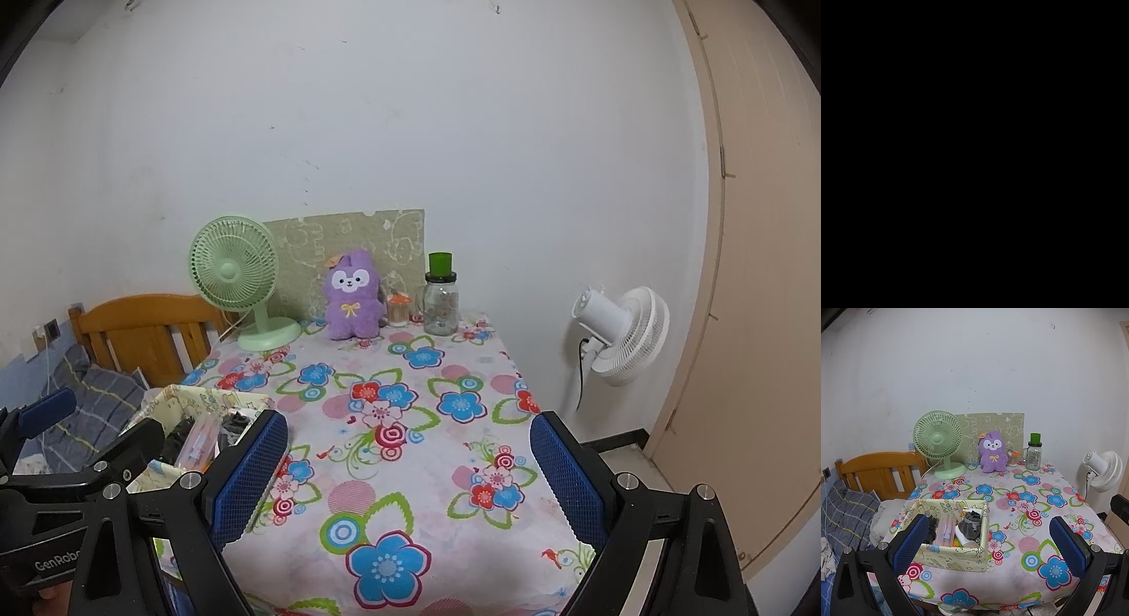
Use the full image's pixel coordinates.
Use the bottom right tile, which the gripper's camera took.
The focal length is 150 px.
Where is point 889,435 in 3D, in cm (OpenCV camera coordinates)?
(-53.8, -17.9, 80.0)

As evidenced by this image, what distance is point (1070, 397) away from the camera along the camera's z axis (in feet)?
2.24

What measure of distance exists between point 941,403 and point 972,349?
1.169 feet

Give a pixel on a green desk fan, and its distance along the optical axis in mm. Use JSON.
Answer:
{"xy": [938, 442], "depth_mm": 582}

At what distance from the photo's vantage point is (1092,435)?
29.69 inches

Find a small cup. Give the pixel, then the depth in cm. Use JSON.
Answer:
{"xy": [1013, 460], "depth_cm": 75.7}

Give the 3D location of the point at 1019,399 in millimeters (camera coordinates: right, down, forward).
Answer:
(231, -346, 719)

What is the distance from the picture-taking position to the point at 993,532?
36.9cm

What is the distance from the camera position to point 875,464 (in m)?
0.84

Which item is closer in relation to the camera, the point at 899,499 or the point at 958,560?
the point at 958,560

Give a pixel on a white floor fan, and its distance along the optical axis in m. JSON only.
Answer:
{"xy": [1103, 471], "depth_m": 0.635}

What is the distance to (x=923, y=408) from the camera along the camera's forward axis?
74.7cm

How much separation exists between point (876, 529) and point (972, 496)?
0.47m

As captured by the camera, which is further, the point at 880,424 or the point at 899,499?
the point at 880,424

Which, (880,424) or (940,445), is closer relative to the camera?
(940,445)

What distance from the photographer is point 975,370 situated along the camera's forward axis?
0.67 meters

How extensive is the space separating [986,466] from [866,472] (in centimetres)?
88.2

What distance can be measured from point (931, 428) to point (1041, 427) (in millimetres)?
599

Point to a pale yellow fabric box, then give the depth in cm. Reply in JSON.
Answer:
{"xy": [951, 554], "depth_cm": 23.1}

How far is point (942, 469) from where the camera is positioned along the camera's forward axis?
746 mm

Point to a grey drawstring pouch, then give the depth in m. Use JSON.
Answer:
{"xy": [971, 525], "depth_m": 0.294}

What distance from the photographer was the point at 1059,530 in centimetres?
8.0

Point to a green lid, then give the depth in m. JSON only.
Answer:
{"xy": [1035, 438], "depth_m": 0.658}
